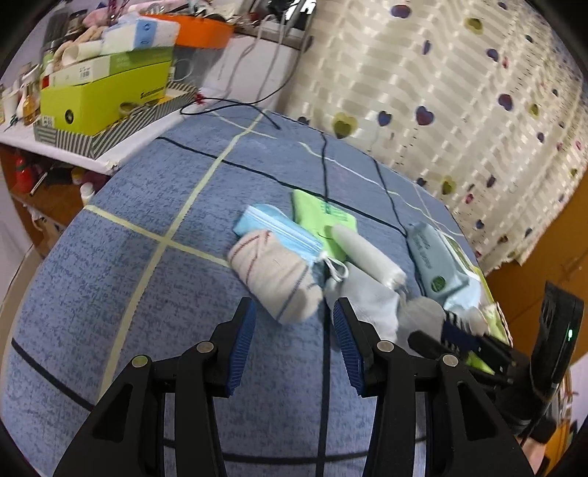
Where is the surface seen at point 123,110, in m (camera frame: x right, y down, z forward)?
(-0.291, -0.234, 0.253)

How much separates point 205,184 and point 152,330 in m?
0.177

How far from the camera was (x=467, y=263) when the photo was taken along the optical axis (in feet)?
0.868

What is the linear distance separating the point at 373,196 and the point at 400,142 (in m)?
0.370

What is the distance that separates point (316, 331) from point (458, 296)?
212 millimetres

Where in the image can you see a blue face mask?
(275,228)

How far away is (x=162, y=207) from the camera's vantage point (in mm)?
203

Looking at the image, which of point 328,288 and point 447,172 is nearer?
point 328,288

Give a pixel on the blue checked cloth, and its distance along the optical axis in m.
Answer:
(147, 287), 0.151 m

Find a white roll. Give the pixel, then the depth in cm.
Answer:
[367,252], 21.7 cm

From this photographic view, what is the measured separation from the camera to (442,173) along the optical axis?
0.650m

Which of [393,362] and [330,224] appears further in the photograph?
[330,224]

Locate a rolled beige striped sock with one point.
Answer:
[275, 275]

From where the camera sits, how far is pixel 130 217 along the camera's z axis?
178 mm

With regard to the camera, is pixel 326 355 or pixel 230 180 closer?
pixel 326 355

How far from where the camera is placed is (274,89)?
1.794 ft

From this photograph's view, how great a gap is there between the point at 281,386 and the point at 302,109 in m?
0.580

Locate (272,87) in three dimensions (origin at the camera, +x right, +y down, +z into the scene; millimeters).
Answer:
(-59, -467, 544)

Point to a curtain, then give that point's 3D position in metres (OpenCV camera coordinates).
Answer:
[422, 92], at (0.388, -0.457, 0.471)

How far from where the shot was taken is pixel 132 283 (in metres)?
0.146

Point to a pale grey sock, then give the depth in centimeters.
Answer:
[371,304], 17.1 centimeters

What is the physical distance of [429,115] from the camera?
20.55 inches

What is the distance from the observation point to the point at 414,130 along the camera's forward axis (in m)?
0.580
